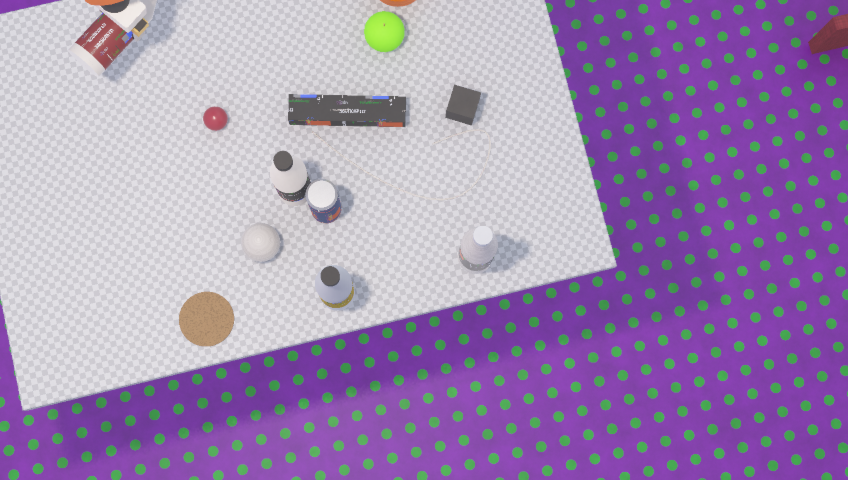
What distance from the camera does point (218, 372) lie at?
10.246 ft

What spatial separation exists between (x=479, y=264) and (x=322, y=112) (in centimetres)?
39.3

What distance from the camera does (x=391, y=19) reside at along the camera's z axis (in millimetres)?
2229

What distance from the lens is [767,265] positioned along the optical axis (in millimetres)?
3187

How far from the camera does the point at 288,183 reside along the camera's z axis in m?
2.08

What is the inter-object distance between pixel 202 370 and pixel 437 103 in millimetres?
1165

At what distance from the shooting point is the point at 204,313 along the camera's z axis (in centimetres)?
220.0

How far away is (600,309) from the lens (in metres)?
3.16

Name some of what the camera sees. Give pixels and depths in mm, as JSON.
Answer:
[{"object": "cube", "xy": [462, 105], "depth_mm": 2220}, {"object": "bottle", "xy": [477, 249], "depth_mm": 2047}]

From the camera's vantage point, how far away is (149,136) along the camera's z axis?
225.2 centimetres

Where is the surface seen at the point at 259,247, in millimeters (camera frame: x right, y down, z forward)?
(-277, 13, 2160)

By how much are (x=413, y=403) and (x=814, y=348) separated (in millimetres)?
996

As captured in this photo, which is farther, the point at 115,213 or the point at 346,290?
the point at 115,213

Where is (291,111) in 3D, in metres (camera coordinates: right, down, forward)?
(-0.230, -0.223, 2.226)

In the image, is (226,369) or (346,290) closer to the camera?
(346,290)

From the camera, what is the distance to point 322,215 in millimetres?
2150

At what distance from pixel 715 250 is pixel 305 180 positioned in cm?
142.1

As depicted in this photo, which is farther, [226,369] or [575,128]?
[226,369]
